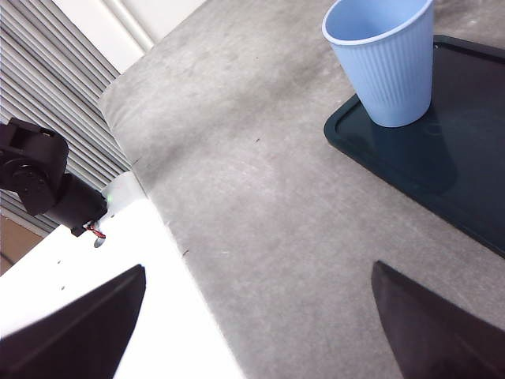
To be level with the tray seen at column 444, row 159, the gripper must still advance 17.8 cm.
For the fingertips to be even with the blue cup seen at column 381, row 39, the arm must advance 16.8 cm.
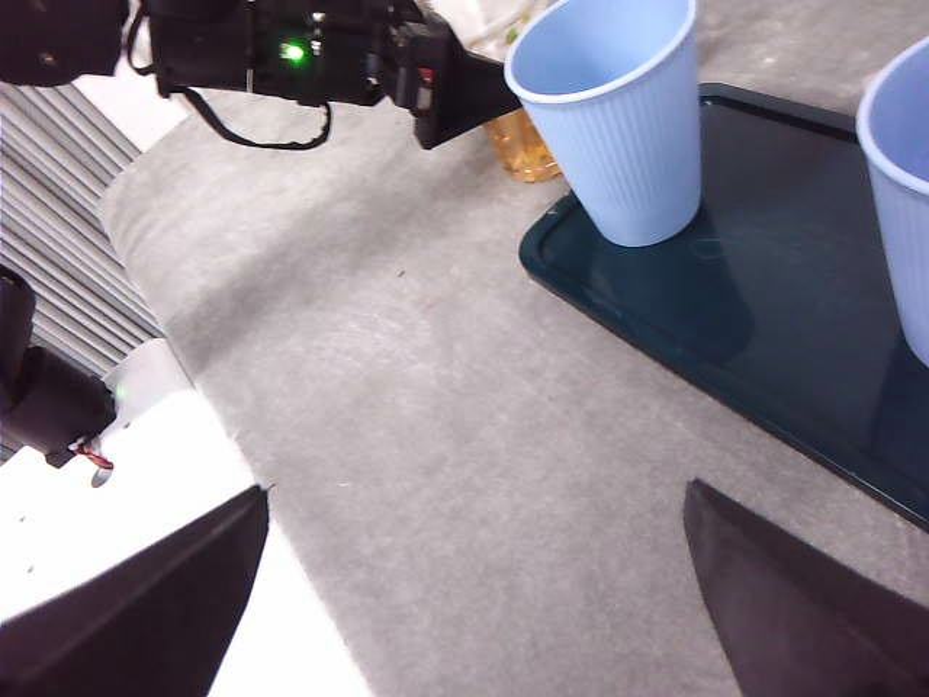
To be level with the blue cup seen at column 601, row 71, the gripper must still advance 25.0 cm.
For the fingertips to be even with the tray seen at column 765, row 304, the arm must advance 18.1 cm.
